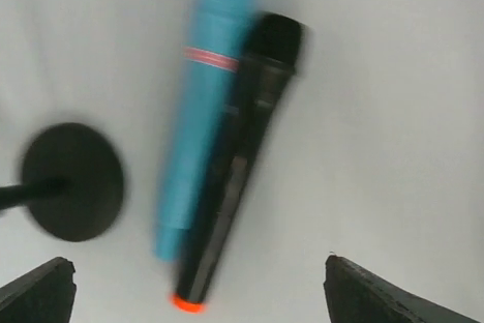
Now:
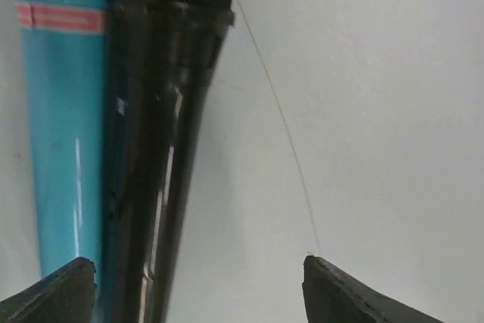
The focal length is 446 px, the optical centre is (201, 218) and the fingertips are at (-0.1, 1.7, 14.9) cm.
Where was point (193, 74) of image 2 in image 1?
[272, 97]
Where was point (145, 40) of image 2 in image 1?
[251, 75]
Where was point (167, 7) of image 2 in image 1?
[265, 60]
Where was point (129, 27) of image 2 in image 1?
[246, 69]
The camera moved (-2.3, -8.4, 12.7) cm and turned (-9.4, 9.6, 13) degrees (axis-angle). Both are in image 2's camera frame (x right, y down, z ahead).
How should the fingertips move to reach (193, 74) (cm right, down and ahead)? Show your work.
In image 1: (272, 97)
Lens distortion: small
With the camera's turn undone = (272, 97) rotated by (9.4, -9.6, -13) degrees = (160, 10)
Disparity in y = 10 - 74 = -64 px
Pixels from centre = 10 - 218 = -208 px
Depth = (focal length · move down - pixels from centre · move ahead) / disparity = (446 · (-8.4) - (-208) · 12.7) / (-64) = (-3746.4 - (-2641.6)) / (-64) = -1104.8 / (-64) = 17.3 cm
Right of the camera = (x - centre x) · depth / focal length = (193 - 201) · 17.3 / 446 = -0.3 cm
Down from the camera = (y - centre y) · depth / focal length = (74 - 218) · 17.3 / 446 = -5.6 cm
From the fingertips = (right, down, depth) - fingertips = (-0.3, -5.6, 17.3) - (-0.1, 1.7, 14.9) = (-0.2, -7.3, 2.4) cm
Between the fingers? no
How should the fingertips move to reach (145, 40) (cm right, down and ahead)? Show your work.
In image 1: (251, 75)
Lens distortion: small
With the camera's turn undone = (251, 75) rotated by (9.4, -9.6, -13) degrees = (133, -10)
Disparity in y = -10 - 40 = -50 px
Pixels from centre = -10 - 218 = -228 px
Depth = (focal length · move down - pixels from centre · move ahead) / disparity = (446 · (-8.4) - (-228) · 12.7) / (-50) = (-3746.4 - (-2895.6)) / (-50) = -850.8 / (-50) = 17.0 cm
Right of the camera = (x - centre x) · depth / focal length = (145 - 201) · 17.0 / 446 = -2.1 cm
Down from the camera = (y - centre y) · depth / focal length = (40 - 218) · 17.0 / 446 = -6.8 cm
From the fingertips = (right, down, depth) - fingertips = (-2.1, -6.8, 17.0) - (-0.1, 1.7, 14.9) = (-2.0, -8.5, 2.1) cm
Between the fingers? no
